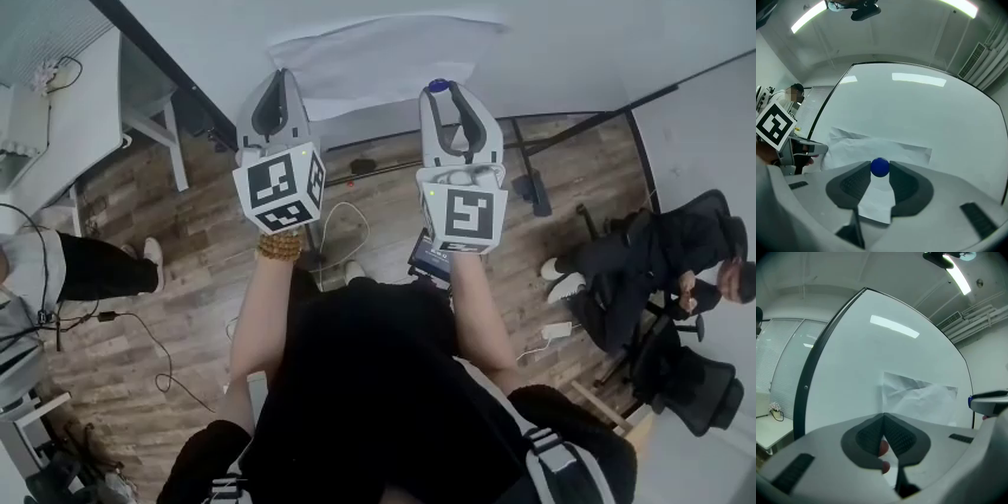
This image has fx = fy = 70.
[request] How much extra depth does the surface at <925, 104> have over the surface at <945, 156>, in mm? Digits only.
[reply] 58
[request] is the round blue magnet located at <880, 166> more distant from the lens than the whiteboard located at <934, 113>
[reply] No.
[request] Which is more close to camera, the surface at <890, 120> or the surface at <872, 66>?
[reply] surface at <890, 120>
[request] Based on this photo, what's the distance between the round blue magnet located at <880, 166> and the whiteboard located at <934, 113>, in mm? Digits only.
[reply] 217
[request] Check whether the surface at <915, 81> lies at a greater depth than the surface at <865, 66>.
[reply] No.
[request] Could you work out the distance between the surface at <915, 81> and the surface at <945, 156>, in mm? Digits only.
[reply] 280
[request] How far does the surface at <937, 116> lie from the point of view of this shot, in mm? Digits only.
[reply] 198
